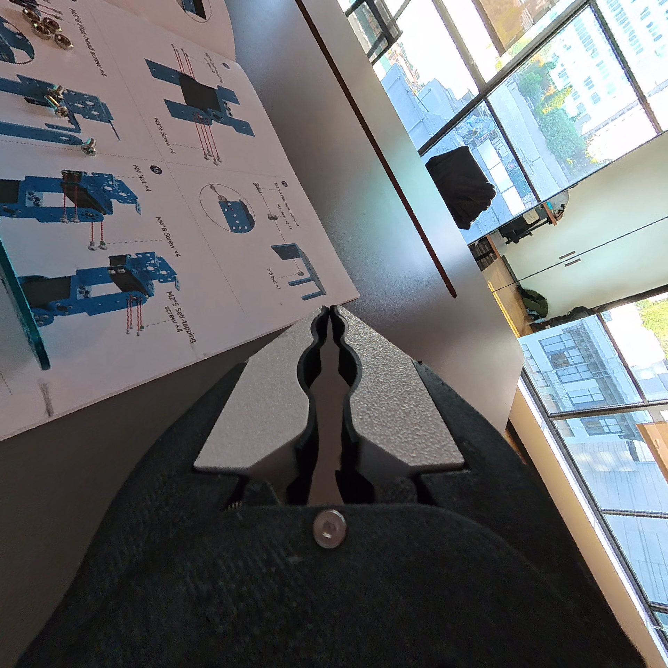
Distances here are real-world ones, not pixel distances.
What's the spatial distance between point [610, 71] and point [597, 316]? 2.00 m.
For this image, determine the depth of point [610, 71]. 2.18 m.
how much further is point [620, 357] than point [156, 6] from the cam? 2.55 m.
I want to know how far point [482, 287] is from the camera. 0.45 m.
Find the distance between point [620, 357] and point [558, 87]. 2.50 m.
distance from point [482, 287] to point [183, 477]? 0.49 m.
